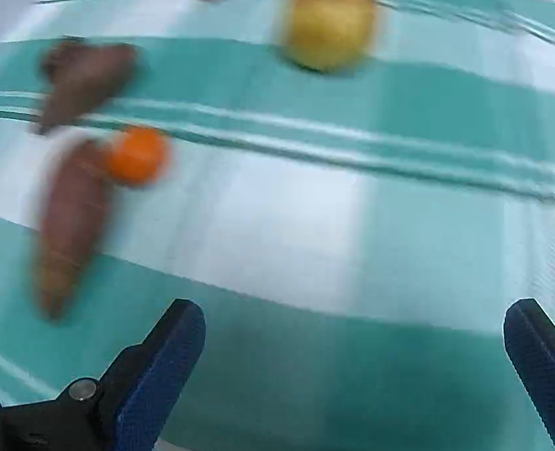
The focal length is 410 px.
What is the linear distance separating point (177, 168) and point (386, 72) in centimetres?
14.4

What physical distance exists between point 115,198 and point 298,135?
0.11 meters

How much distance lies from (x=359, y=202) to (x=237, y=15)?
200mm

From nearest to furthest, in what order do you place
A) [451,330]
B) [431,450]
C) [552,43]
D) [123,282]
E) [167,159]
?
[431,450]
[451,330]
[123,282]
[167,159]
[552,43]

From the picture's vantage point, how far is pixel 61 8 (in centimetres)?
35.3

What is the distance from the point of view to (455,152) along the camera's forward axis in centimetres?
20.3

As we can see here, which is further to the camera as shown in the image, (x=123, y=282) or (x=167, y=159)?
(x=167, y=159)

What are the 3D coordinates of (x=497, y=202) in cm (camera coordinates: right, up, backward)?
(11.1, 1.1, -18.5)

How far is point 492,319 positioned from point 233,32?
0.26 meters

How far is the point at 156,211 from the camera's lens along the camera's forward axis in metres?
0.20

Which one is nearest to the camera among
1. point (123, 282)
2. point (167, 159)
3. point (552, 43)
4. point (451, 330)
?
point (451, 330)

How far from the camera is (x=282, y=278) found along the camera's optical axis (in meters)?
0.18

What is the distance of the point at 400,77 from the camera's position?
0.24 m

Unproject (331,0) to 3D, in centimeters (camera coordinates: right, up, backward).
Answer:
(2.7, 13.0, -20.9)

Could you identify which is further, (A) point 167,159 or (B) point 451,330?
(A) point 167,159

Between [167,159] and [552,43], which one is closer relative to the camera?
[167,159]

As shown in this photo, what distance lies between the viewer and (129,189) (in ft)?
0.69

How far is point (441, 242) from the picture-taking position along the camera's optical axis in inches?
7.00

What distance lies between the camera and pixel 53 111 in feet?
0.76

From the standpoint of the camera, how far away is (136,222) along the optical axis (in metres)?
0.20

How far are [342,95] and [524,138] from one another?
0.377 feet

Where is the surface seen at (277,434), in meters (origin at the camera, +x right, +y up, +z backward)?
(-0.003, -0.081, -0.143)

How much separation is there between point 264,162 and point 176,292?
0.08 metres
